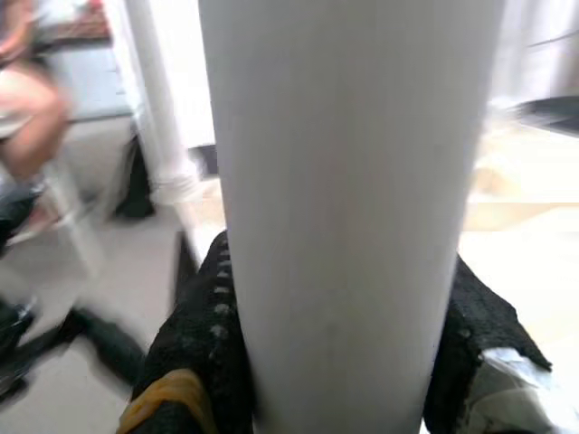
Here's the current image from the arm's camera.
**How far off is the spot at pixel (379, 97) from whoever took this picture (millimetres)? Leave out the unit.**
46

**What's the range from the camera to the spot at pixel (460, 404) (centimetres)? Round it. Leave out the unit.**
6

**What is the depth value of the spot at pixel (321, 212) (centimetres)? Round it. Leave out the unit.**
5

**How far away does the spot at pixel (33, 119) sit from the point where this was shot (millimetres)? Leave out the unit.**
860

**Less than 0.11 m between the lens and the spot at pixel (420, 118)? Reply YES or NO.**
YES

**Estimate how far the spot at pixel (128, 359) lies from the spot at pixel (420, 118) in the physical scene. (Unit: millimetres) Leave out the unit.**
200

